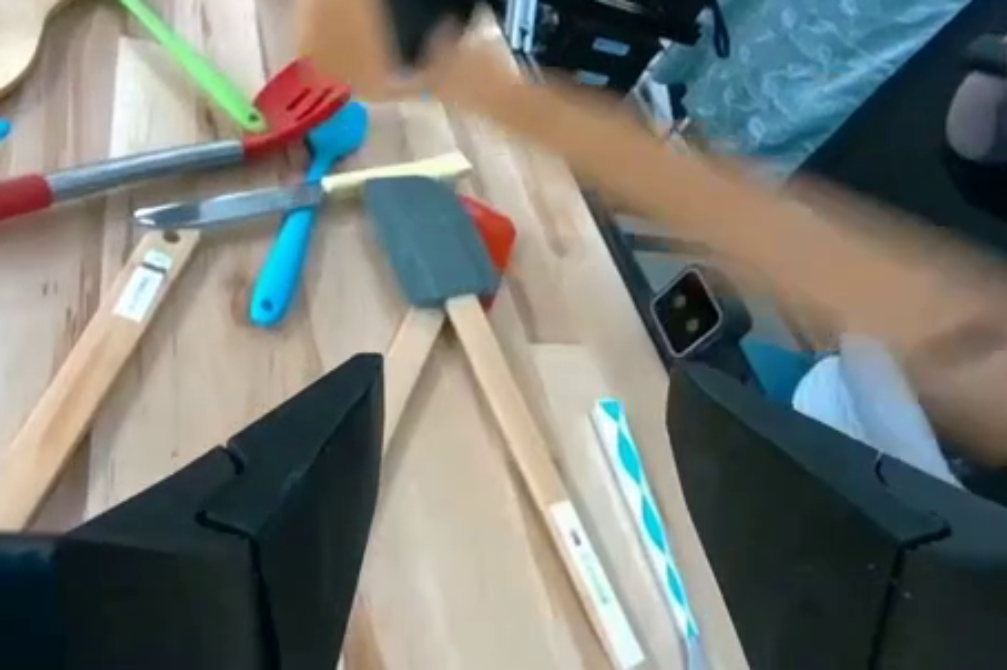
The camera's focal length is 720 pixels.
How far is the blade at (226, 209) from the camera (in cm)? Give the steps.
Actual span ≈ 9.8 cm
Edges: (144, 223), (323, 193)
Apparent span = √((323 - 144)² + (223 - 193)²) = 181 px
Depth = focal length · actual span / apparent span = 720 · 9.8 / 181 = 39.0 cm
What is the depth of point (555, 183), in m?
0.536
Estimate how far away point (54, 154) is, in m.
0.365
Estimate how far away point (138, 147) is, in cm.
39.0
